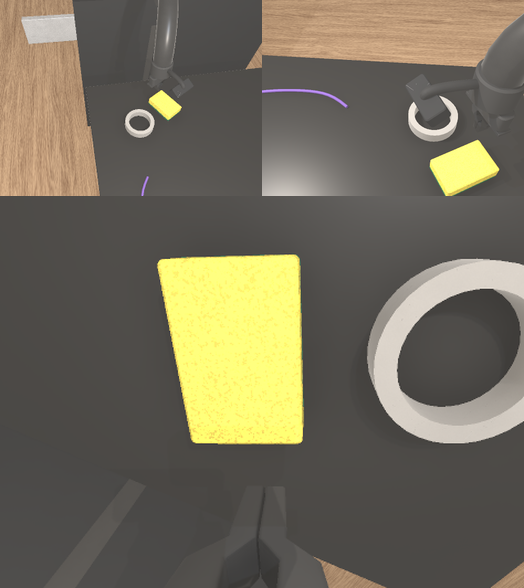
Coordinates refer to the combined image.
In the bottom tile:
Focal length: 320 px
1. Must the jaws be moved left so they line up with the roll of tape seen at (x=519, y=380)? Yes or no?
no
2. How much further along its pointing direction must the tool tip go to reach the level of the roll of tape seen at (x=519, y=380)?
8.5 centimeters
